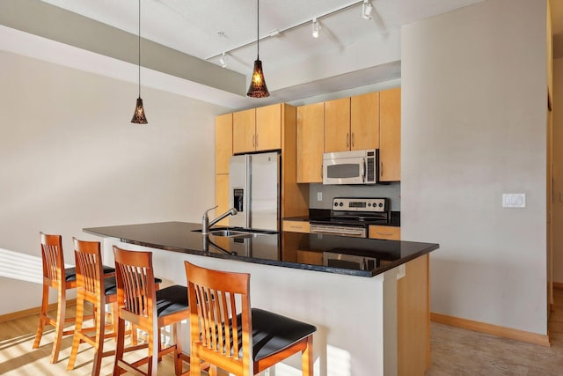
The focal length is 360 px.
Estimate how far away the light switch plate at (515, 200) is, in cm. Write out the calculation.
Edges: (501, 200), (526, 200)
Real span: about 19.1 cm
Apparent span = 526 - 501 = 25 px
Distance = focal length * real span / apparent span = 360 * 19.1 / 25 = 275.0 cm
